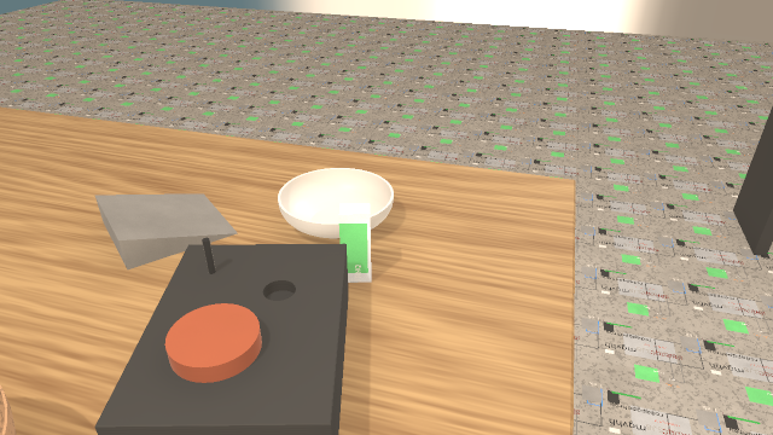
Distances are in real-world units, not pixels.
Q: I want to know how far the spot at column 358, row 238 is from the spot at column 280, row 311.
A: 91 millimetres
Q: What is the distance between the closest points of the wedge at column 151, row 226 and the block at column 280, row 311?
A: 61 millimetres
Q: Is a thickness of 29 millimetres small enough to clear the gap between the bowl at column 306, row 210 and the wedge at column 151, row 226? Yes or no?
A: yes
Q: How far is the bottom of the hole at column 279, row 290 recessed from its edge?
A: 8 millimetres
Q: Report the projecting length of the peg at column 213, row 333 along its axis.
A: 11 millimetres
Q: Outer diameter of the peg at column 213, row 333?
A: 47 millimetres
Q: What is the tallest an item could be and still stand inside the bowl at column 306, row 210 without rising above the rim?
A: 26 millimetres
